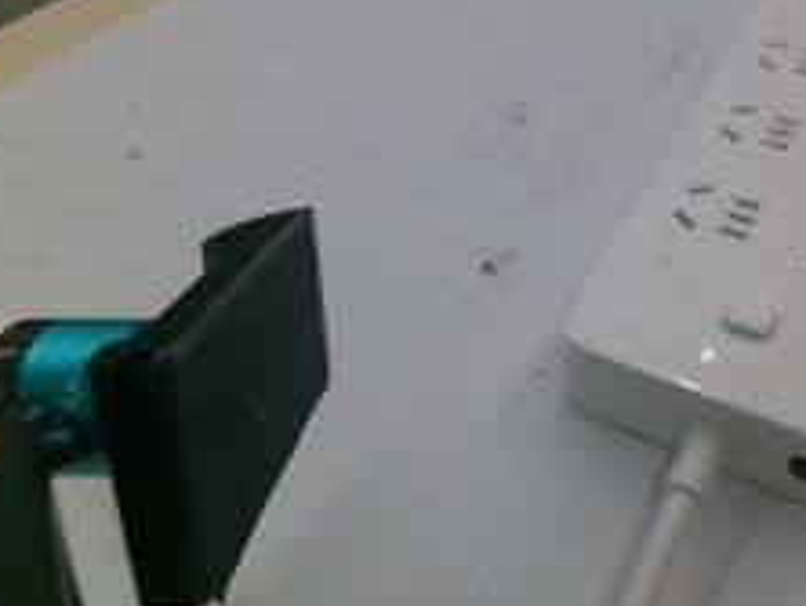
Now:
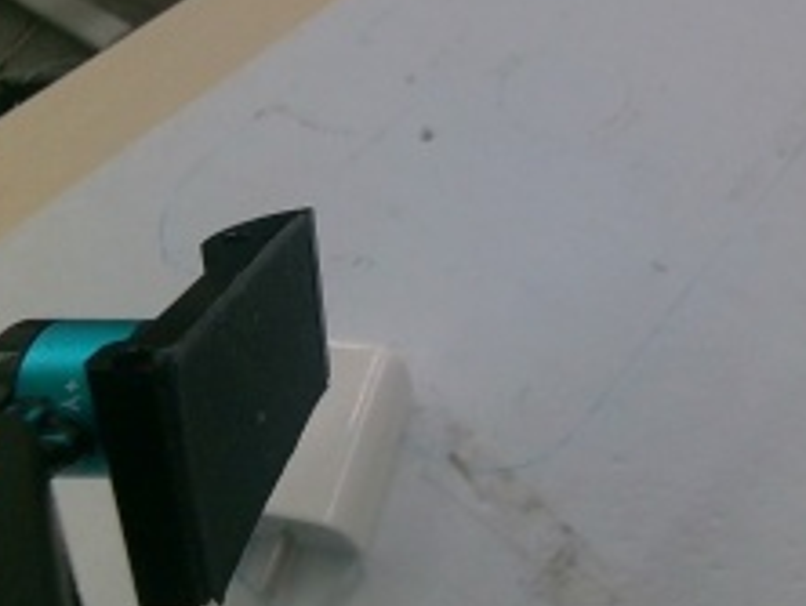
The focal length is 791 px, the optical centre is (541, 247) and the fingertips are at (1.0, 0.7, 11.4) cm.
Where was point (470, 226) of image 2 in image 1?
[152, 230]
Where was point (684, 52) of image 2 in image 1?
[394, 76]
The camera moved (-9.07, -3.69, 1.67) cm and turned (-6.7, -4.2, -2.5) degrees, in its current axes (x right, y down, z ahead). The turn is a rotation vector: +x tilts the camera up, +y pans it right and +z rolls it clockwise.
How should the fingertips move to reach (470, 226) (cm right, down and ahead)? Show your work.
In image 1: (152, 230)
Lens distortion: small
Corrected for the turn = (152, 230) rotated by (6.7, 4.2, 2.5) degrees = (221, 123)
Parallax in x = 221 - 470 = -249 px
Pixels from centre = 221 - 541 = -320 px
Depth = (focal length * move right - pixels from centre * move ahead) / parallax = (791 * (-9.07) - (-320) * 1.67) / (-249) = (-7174.37 - (-534.4)) / (-249) = -6639.97 / (-249) = 26.7 cm
Right of the camera = (x - centre x) * depth / focal length = (470 - 541) * 26.7 / 791 = -2.4 cm
Down from the camera = (y - centre y) * depth / focal length = (226 - 247) * 26.7 / 791 = -0.7 cm
Offset = (right, down, depth) - fingertips = (-2.4, -0.7, 26.7) - (1.0, 0.7, 11.4) = (-3.4, -1.4, 15.3) cm
If I closed now, would that point be between the fingertips? no
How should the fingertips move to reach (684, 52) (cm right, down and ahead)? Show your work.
In image 1: (394, 76)
Lens distortion: small
Corrected for the turn = (394, 76) rotated by (6.7, 4.2, 2.5) degrees = (459, -27)
Parallax in x = 459 - 684 = -225 px
Pixels from centre = 459 - 541 = -82 px
Depth = (focal length * move right - pixels from centre * move ahead) / parallax = (791 * (-9.07) - (-82) * 1.67) / (-225) = (-7174.37 - (-136.94)) / (-225) = -7037.43 / (-225) = 31.3 cm
Right of the camera = (x - centre x) * depth / focal length = (684 - 541) * 31.3 / 791 = 5.7 cm
Down from the camera = (y - centre y) * depth / focal length = (52 - 247) * 31.3 / 791 = -7.7 cm
Offset = (right, down, depth) - fingertips = (5.7, -7.7, 31.3) - (1.0, 0.7, 11.4) = (4.7, -8.4, 19.9) cm
If I closed now, would that point be between the fingertips? no
